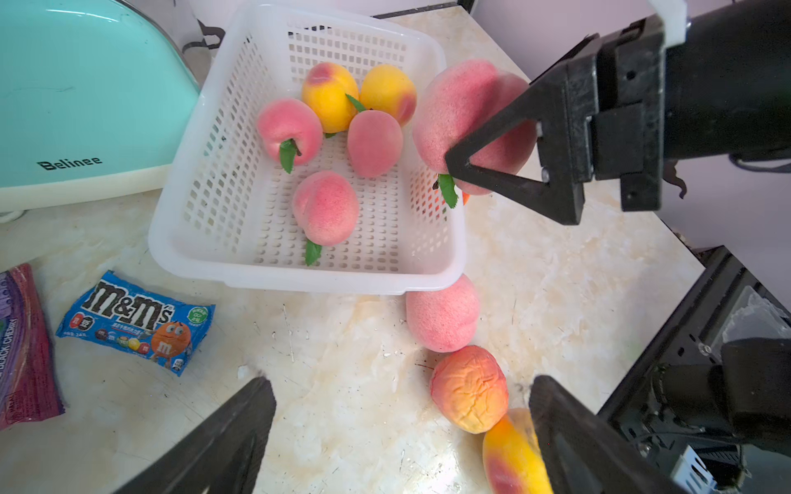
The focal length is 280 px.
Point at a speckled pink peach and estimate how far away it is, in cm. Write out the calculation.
Position in the image: (325, 204)
Opposite edges: (300, 226), (353, 189)
Size in the image = √((353 − 300)² + (226 − 189)²) = 65 px
Actual size ≈ 6.6 cm
Depth = focal length × actual size ÷ size in the image = 280 × 6.6 ÷ 65 = 28.4 cm
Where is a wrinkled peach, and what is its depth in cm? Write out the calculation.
Position in the image: (468, 379)
Opposite edges: (441, 411), (500, 370)
Size in the image = √((500 − 441)² + (411 − 370)²) = 72 px
Actual size ≈ 6.7 cm
Depth = focal length × actual size ÷ size in the image = 280 × 6.7 ÷ 72 = 26.1 cm
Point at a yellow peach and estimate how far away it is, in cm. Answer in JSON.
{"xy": [388, 93], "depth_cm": 36.5}
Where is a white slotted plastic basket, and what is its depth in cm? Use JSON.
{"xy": [226, 234], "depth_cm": 28.7}
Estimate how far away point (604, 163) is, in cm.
12.0
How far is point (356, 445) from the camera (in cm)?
27.1
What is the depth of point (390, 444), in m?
0.277
